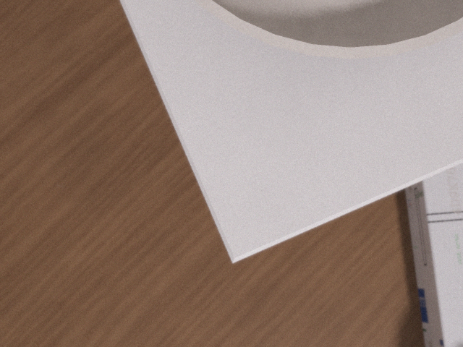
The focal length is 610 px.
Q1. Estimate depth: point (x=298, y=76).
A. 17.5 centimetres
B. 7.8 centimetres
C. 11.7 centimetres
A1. A. 17.5 centimetres

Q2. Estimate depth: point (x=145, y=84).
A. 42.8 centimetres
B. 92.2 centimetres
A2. A. 42.8 centimetres

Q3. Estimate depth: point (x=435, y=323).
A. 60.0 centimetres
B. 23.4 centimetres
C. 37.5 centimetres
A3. C. 37.5 centimetres

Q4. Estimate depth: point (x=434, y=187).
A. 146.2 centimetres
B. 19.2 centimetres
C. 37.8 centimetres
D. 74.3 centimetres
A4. C. 37.8 centimetres

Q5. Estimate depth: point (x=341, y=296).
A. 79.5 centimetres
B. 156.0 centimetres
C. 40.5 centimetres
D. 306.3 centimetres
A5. C. 40.5 centimetres

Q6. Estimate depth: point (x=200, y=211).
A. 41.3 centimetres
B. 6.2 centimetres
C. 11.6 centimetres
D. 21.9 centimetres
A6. A. 41.3 centimetres

